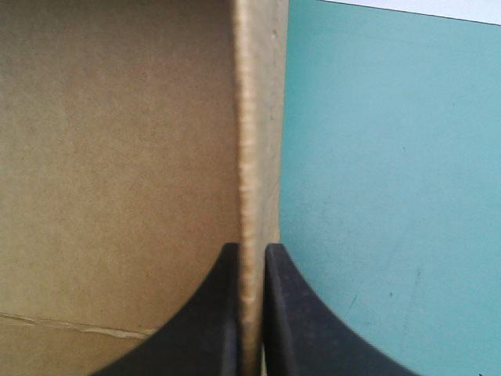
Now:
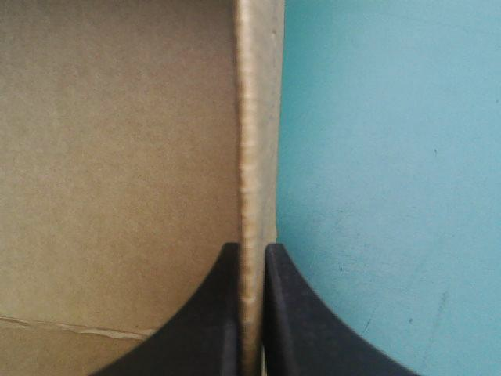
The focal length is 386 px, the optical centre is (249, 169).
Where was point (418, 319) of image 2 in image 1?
[397, 292]
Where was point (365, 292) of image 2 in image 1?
[350, 272]
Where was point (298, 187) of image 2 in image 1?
[287, 184]
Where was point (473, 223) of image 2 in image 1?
[440, 208]
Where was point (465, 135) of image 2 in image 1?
[428, 134]
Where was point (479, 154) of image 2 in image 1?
[441, 150]
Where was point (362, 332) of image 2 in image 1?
[349, 307]
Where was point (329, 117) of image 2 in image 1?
[312, 122]
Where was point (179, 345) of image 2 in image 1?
on the gripper
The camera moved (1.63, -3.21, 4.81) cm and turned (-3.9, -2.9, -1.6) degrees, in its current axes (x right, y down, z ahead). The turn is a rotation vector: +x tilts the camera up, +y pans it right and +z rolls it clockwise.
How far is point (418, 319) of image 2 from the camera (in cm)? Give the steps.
In image 1: (397, 292)
Lens distortion: small
Without the rotation = (397, 292) rotated by (3.9, 2.9, 1.6) degrees = (414, 270)
Disparity in y = 270 - 319 = -49 px
Pixels from centre = 270 - 169 = 101 px
Depth = (focal length * move down - pixels from centre * move ahead) / disparity = (386 * (-3.21) - 101 * 4.81) / (-49) = (-1239.06 - 485.81) / (-49) = -1724.87 / (-49) = 35.2 cm
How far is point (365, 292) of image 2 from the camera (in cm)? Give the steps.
In image 1: (350, 272)
Lens distortion: small
Without the rotation = (350, 272) rotated by (3.9, 2.9, 1.6) degrees = (367, 249)
Disparity in y = 249 - 292 = -43 px
Pixels from centre = 249 - 169 = 80 px
Depth = (focal length * move down - pixels from centre * move ahead) / disparity = (386 * (-3.21) - 80 * 4.81) / (-43) = (-1239.06 - 384.8) / (-43) = -1623.86 / (-43) = 37.8 cm
